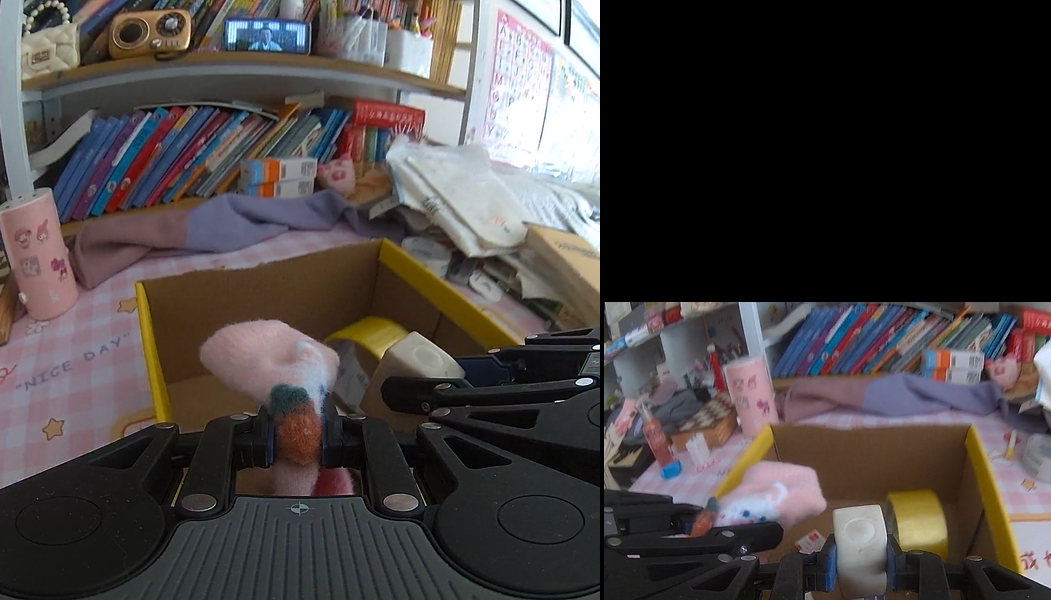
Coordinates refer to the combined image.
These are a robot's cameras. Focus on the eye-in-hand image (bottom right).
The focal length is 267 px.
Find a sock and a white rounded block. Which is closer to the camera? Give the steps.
Sock: at (783, 489), depth ~ 17.0 cm
White rounded block: at (860, 546), depth ~ 12.4 cm
Compare the depths: 12.4 < 17.0
Closer: white rounded block
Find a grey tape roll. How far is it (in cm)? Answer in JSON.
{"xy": [1044, 457], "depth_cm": 33.7}
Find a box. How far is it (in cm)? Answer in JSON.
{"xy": [992, 497], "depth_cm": 19.0}
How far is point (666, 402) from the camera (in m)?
0.624
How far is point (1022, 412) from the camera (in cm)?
48.4
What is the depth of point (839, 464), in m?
0.321
